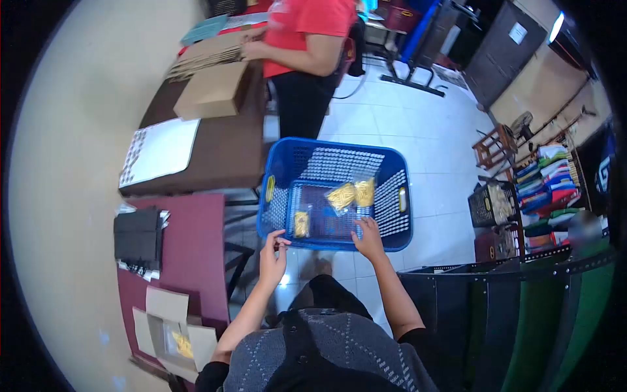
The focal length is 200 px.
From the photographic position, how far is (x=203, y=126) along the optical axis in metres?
0.735

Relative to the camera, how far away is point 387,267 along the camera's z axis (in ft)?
1.645

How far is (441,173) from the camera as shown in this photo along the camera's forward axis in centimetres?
180.7

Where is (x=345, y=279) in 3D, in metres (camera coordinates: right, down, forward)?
(0.201, 0.561, 1.308)

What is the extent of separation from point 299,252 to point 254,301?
1016 millimetres

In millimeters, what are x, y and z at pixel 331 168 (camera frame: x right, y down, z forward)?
(70, -146, 965)

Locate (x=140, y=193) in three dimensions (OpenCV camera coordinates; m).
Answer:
(-0.754, -0.024, 0.609)

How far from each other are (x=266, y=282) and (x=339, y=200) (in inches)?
24.56

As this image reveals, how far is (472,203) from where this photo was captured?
60.98 inches

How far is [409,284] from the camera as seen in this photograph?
1.036 m

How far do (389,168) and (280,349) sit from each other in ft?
2.741

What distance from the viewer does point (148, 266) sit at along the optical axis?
21.48 inches

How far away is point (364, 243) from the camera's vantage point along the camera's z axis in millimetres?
558

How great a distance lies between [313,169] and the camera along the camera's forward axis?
987 mm

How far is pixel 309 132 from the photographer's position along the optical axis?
44.01 inches

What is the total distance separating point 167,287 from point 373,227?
2.620 feet
